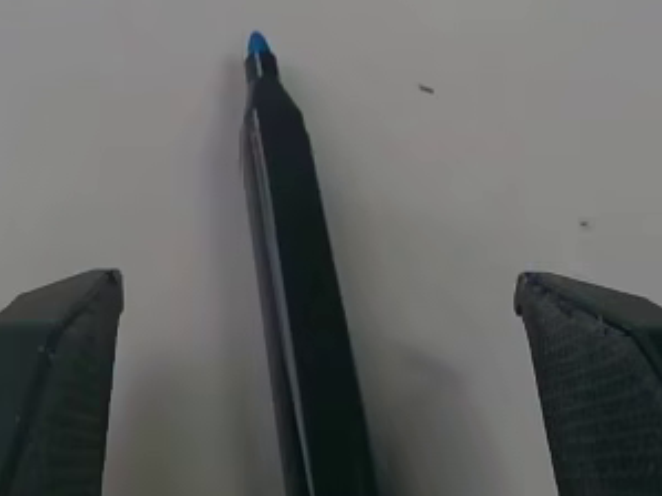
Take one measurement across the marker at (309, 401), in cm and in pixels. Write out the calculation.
Actual span ≈ 1.0 cm
Edge pixels: (274, 408), (359, 393)
Span in the image = √((359 - 274)² + (408 - 393)²) = 86 px
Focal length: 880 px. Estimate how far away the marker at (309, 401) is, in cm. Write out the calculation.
Depth = focal length × actual span / span in the image = 880 × 1.0 / 86 = 10.2 cm
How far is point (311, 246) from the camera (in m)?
0.113
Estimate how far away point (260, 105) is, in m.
0.127
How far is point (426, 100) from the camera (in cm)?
14.0
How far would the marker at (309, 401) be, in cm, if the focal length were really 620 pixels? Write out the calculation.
Depth = focal length × actual span / span in the image = 620 × 1.0 / 86 = 7.2 cm
